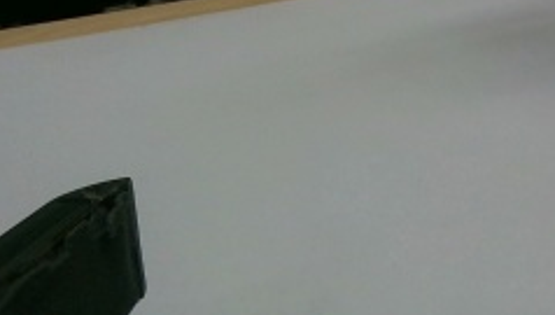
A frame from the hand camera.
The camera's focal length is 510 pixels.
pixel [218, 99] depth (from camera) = 0.314m
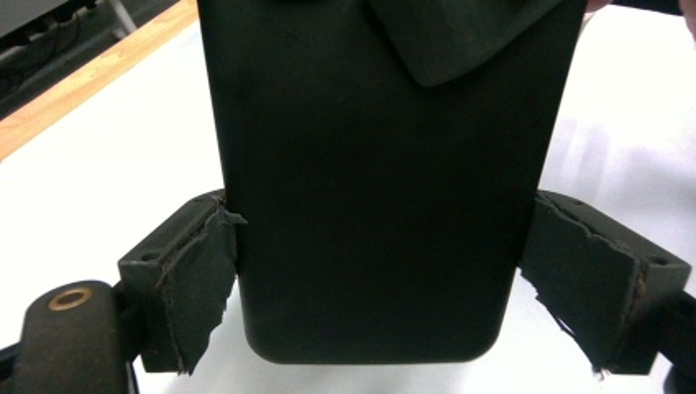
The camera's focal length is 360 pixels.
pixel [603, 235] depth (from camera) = 0.070m
